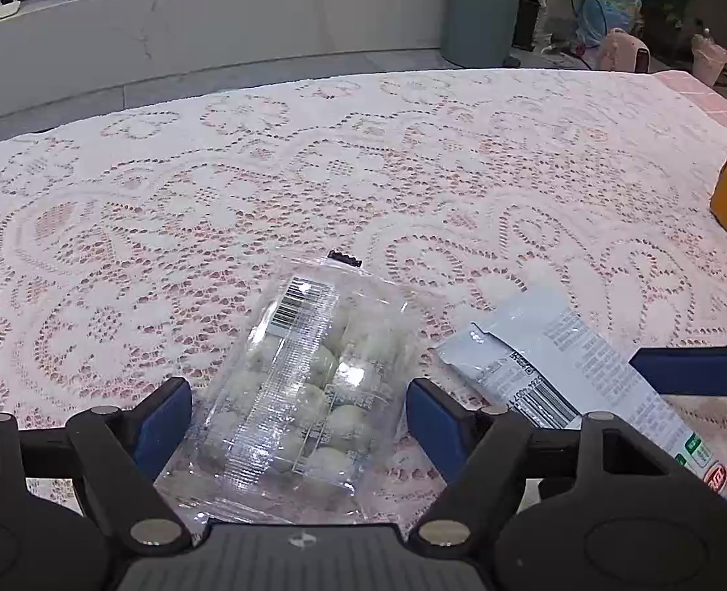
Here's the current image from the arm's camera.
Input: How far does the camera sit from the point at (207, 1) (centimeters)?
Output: Somewhere near 115.7 cm.
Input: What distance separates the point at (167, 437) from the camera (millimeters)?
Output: Close to 115 mm.
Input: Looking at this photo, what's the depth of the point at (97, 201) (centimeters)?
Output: Around 22.3 cm.
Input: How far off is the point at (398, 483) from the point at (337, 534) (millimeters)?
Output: It comes to 89 mm.
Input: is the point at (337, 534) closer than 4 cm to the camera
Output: No.
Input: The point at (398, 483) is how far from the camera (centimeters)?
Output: It's about 14.4 cm away.
